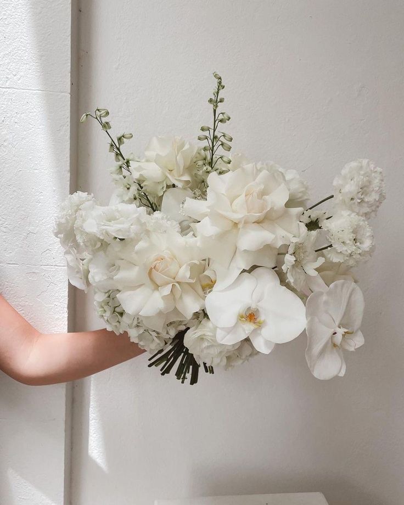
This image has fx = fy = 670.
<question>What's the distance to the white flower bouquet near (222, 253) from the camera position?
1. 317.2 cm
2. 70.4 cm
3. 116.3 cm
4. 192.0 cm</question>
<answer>2</answer>
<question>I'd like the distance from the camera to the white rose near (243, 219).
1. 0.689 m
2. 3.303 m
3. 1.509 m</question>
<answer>1</answer>
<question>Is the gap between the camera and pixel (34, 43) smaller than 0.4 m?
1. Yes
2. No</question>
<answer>2</answer>
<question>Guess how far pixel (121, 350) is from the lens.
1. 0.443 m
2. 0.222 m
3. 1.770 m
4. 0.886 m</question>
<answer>4</answer>
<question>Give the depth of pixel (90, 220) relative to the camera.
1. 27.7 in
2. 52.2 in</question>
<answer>1</answer>
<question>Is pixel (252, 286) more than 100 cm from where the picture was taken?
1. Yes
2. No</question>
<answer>2</answer>
